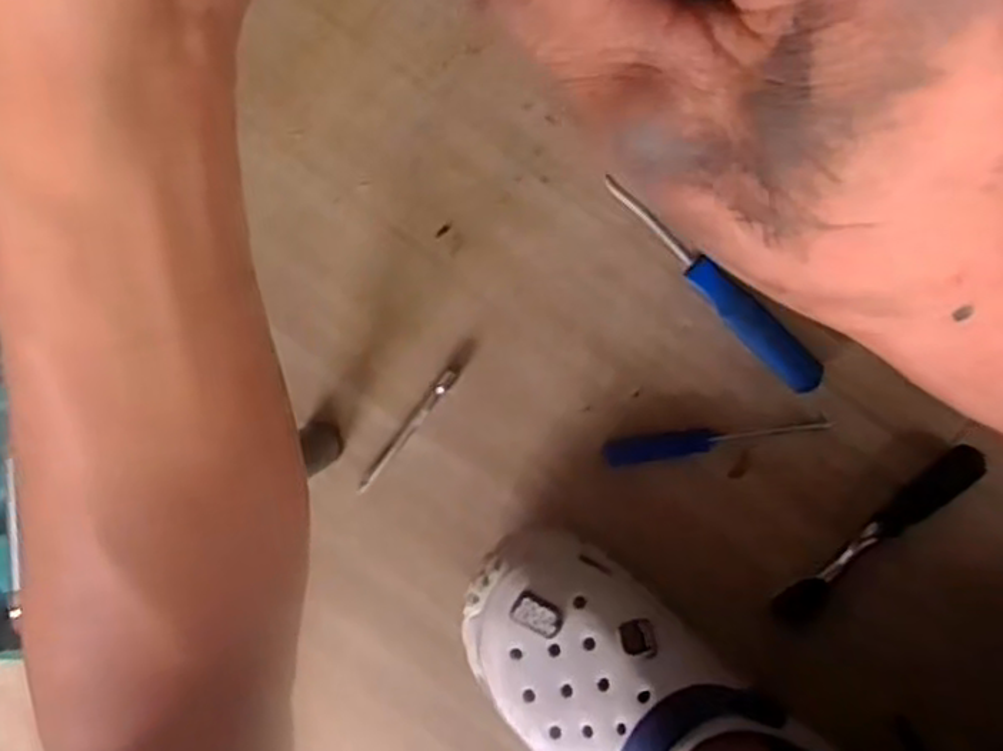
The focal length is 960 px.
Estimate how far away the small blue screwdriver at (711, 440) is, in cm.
57.2
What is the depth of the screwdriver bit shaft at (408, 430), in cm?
60.1
